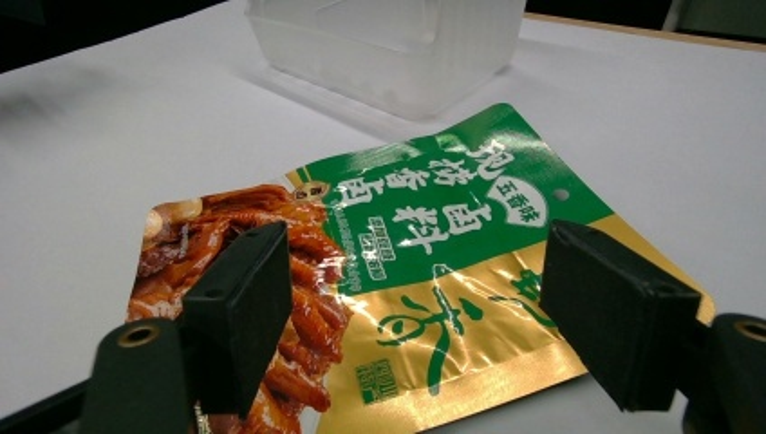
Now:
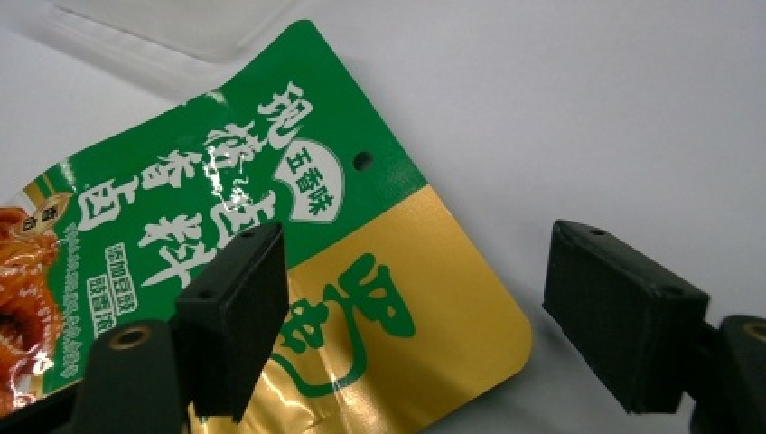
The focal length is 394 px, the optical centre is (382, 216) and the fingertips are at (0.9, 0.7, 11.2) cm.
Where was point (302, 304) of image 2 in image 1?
[528, 272]
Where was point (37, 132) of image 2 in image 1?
[270, 143]
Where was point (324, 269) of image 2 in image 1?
[540, 253]
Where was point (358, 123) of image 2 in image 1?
[553, 172]
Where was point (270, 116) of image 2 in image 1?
[477, 159]
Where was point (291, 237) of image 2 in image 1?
[509, 232]
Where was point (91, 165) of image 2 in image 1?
[341, 166]
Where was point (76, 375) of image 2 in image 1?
[361, 291]
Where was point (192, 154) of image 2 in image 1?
[421, 172]
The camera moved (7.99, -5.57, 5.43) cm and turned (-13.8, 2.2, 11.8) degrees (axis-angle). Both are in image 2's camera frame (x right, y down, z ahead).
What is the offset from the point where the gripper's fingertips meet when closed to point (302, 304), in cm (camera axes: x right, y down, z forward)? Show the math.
Same point in image 1: (528, 272)
Lens distortion: small
With the camera's turn undone = (528, 272) rotated by (13.8, -2.2, -11.8) degrees = (510, 148)
Disparity in x = 510 - 302 = 208 px
Pixels from centre = 510 - 382 = 128 px
Depth = (focal length · move right - pixels from centre · move ahead) / disparity = (394 · 7.99 - 128 · 5.43) / 208 = (3148.06 - 695.04) / 208 = 2453.02 / 208 = 11.8 cm
Right of the camera = (x - centre x) · depth / focal length = (302 - 382) · 11.8 / 394 = -2.4 cm
Down from the camera = (y - centre y) · depth / focal length = (304 - 216) · 11.8 / 394 = 2.6 cm
From the fingertips = (right, down, depth) - fingertips = (-2.4, 2.6, 11.8) - (0.9, 0.7, 11.2) = (-3.3, 1.9, 0.6) cm
Would closing now pinch that exact spot? no
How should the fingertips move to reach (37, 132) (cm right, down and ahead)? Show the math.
Same point in image 1: (270, 143)
Lens distortion: small
With the camera's turn undone = (270, 143) rotated by (13.8, -2.2, -11.8) degrees = (221, 66)
Disparity in x = 221 - 37 = 184 px
Pixels from centre = 221 - 382 = -161 px
Depth = (focal length · move right - pixels from centre · move ahead) / disparity = (394 · 7.99 - (-161) · 5.43) / 184 = (3148.06 - (-874.23)) / 184 = 4022.29 / 184 = 21.9 cm
Right of the camera ≈ -19.4 cm
Down from the camera ≈ -4.7 cm
From the fingertips = (right, down, depth) - fingertips = (-19.4, -4.7, 21.9) - (0.9, 0.7, 11.2) = (-20.3, -5.4, 10.7) cm
Would closing now pinch that exact spot? no
